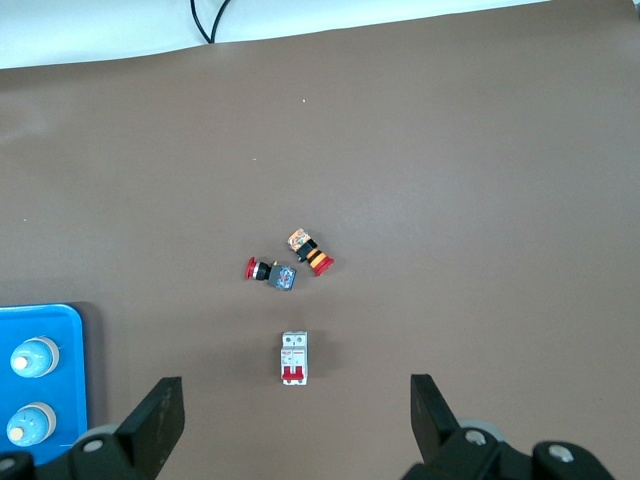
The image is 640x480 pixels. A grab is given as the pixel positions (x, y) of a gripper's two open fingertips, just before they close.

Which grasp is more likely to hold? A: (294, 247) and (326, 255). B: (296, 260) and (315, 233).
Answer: B

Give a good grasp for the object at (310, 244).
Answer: [[298, 263], [321, 239]]

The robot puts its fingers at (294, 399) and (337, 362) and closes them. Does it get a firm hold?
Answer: No

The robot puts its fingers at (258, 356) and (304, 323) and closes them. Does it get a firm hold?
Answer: No

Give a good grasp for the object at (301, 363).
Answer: [[277, 357], [313, 356]]

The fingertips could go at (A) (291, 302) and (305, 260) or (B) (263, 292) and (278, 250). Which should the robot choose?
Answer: B

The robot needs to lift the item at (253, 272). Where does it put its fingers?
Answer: [[267, 288], [277, 256]]

